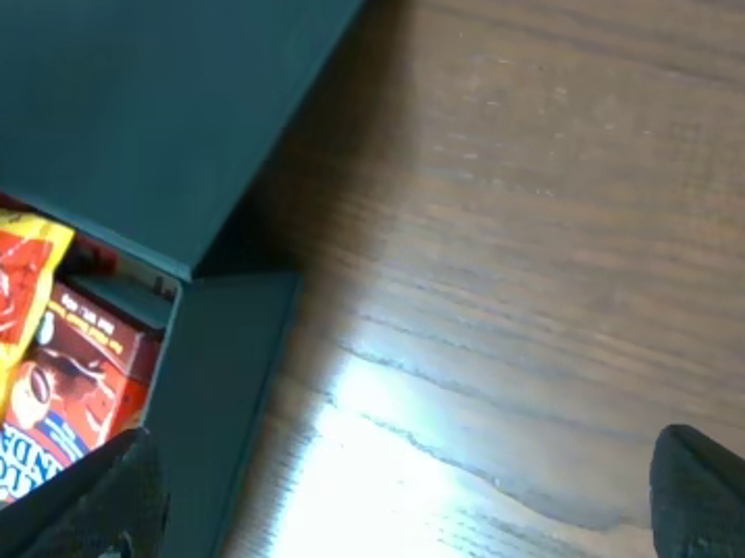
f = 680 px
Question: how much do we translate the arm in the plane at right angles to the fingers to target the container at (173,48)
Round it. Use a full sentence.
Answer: Depth aside, aligning with the container at (173,48) needs a move of 9 centimetres to the left and 3 centimetres up.

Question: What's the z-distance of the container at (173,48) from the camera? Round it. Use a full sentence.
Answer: The estimated depth of the container at (173,48) from the camera is 27 centimetres.

